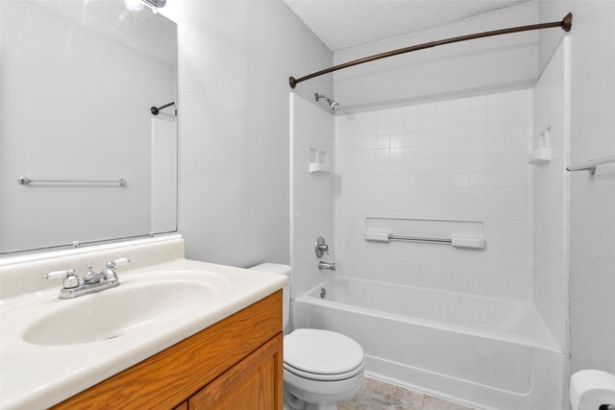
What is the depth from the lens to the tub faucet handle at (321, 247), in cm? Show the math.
Edge pixels: (320, 236), (320, 259)
True size parallel to the image plane ≈ 19.1 cm
Size in the image = 259 - 236 = 23 px
Focal length ≈ 280 px
Distance from the camera = focal length · true size / size in the image = 280 · 19.1 / 23 = 232.5 cm
